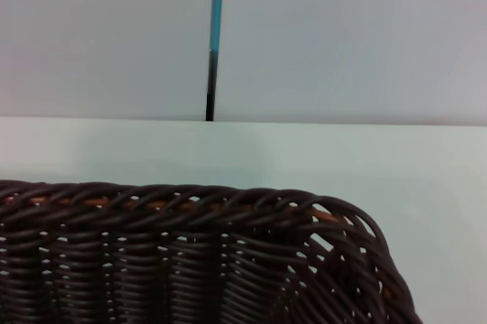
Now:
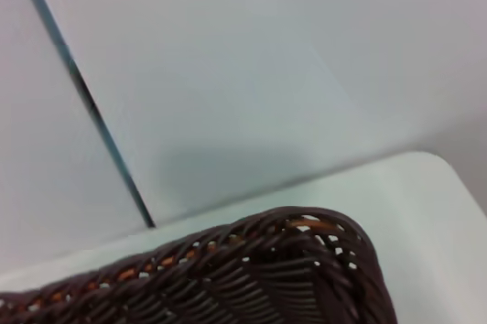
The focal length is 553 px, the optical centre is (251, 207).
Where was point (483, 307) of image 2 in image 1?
out of view
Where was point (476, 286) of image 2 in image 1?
out of view
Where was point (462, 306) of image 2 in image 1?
out of view
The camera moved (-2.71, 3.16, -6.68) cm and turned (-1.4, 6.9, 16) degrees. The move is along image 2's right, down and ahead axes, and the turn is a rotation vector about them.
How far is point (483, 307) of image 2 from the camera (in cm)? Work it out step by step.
In image 1: out of view, so can't triangulate
Depth ≈ 42.2 cm
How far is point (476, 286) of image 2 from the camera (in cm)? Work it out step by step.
In image 1: out of view, so can't triangulate
Depth ≈ 42.8 cm
